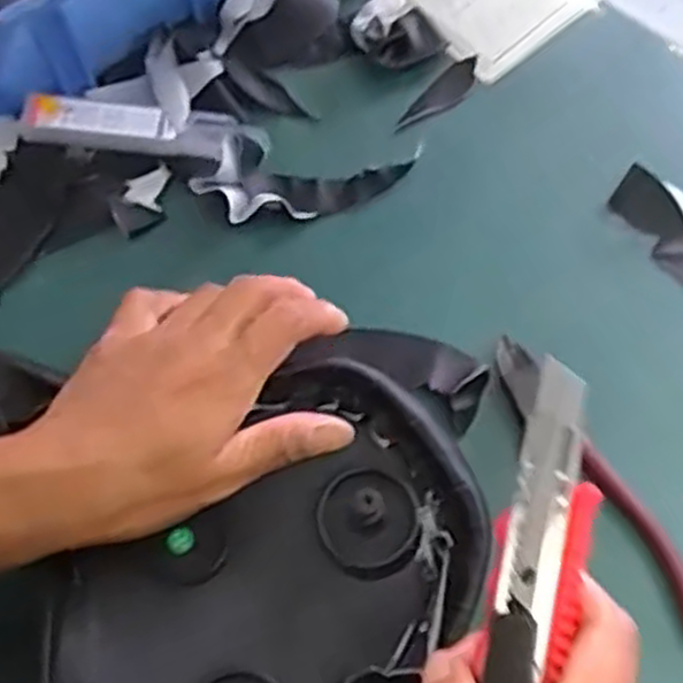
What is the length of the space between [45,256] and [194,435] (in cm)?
18.4

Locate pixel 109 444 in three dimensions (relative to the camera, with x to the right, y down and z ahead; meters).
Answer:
(-0.082, 0.036, 0.316)

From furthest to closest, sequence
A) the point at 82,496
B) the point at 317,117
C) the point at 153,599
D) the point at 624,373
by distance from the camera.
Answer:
the point at 317,117 → the point at 624,373 → the point at 153,599 → the point at 82,496

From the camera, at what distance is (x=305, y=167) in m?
0.480

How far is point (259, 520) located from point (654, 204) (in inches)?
10.52

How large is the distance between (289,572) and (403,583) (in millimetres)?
45

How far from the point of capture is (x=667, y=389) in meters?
0.443

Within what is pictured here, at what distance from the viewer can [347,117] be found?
1.630 ft

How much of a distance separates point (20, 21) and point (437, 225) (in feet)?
0.773

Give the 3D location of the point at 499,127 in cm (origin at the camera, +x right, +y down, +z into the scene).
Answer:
(8.8, -12.0, 48.3)

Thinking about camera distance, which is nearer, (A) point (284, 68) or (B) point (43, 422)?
(B) point (43, 422)

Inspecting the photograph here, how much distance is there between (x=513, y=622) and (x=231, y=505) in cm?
13.1

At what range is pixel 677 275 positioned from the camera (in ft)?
1.478

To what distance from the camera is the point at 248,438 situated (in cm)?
34.4

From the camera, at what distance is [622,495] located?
1.224ft

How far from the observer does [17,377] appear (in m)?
0.389

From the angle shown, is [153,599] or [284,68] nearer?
[153,599]

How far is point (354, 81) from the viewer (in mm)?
504

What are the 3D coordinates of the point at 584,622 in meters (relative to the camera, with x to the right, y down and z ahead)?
(0.075, 0.086, 0.268)

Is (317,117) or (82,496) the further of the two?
(317,117)

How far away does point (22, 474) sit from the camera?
31.4cm

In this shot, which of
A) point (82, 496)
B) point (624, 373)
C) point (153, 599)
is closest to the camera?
point (82, 496)

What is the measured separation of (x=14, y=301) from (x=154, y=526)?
0.187 meters
